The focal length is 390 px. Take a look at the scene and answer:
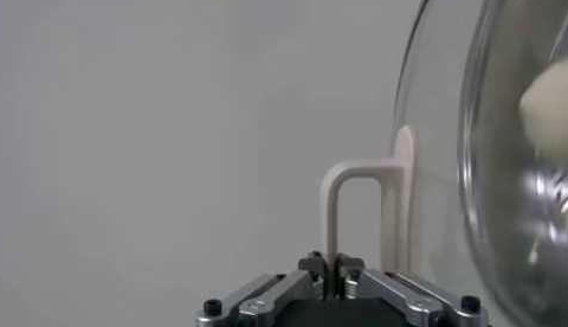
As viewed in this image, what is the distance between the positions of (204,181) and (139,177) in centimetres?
9.3

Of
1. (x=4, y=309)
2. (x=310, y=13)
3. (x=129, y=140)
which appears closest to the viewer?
(x=310, y=13)

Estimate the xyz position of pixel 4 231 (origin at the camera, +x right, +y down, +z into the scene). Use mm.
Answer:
(-408, 100, 588)

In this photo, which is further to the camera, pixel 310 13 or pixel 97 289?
pixel 97 289

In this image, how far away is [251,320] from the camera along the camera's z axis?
0.151 m

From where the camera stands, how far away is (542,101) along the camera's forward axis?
0.262 m

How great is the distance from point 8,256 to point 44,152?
0.547 feet

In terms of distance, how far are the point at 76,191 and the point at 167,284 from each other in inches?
7.38

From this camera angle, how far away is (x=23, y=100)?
22.33 inches

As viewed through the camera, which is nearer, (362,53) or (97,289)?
(362,53)

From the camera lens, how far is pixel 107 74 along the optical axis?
1.815 ft

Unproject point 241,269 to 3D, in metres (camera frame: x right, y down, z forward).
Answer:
(-0.060, 0.154, 0.568)

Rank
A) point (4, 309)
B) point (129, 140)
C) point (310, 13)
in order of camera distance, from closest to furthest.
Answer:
point (310, 13) < point (129, 140) < point (4, 309)

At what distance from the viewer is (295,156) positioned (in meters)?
0.541

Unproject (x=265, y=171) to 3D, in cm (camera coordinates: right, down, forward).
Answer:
(-2.5, 1.1, 54.7)

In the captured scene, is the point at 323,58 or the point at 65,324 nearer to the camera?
the point at 323,58

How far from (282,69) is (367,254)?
0.285 meters

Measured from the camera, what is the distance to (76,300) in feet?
1.947

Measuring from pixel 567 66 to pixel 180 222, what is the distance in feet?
1.600

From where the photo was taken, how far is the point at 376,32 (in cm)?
51.4

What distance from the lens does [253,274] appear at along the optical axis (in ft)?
1.864

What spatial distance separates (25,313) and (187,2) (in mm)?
515

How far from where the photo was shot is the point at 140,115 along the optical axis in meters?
0.555
